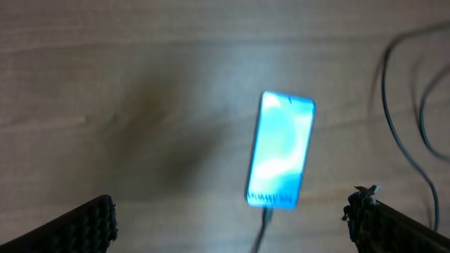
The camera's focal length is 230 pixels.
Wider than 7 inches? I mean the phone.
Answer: no
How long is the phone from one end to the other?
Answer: 6.3 inches
